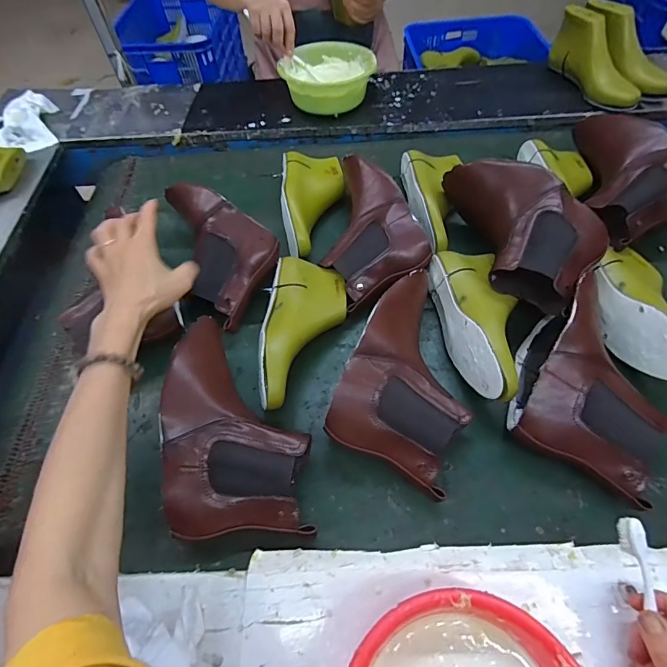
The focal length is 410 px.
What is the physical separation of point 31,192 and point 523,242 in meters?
0.850

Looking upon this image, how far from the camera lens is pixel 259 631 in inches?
14.83

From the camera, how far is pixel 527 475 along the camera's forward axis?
47.4cm

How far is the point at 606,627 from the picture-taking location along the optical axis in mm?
370

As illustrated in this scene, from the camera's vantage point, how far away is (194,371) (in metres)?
0.477

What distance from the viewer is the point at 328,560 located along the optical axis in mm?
409

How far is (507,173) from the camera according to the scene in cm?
57.5

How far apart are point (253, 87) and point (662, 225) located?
85.6cm

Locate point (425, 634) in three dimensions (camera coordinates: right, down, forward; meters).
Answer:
(0.079, 0.259, 0.350)

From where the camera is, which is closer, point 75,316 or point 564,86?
point 75,316

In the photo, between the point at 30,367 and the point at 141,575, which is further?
the point at 30,367

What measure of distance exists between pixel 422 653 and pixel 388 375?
0.253 m

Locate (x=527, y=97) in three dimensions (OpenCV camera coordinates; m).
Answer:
(0.400, -0.487, 0.839)

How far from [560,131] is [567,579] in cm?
78.7

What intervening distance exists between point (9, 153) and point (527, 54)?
1.546m

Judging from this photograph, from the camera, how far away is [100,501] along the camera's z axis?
31.2 centimetres

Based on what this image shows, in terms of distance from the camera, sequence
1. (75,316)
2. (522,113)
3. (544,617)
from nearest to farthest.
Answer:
(544,617) → (75,316) → (522,113)

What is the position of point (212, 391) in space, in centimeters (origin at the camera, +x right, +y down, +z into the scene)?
(-14.1, 6.8, 47.4)

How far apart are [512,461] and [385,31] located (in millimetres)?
1097

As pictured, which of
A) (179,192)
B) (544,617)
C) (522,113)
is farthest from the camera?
(522,113)

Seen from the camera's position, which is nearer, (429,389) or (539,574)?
(539,574)

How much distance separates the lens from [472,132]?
80.9 centimetres

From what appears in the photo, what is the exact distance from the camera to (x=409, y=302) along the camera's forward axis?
0.531m
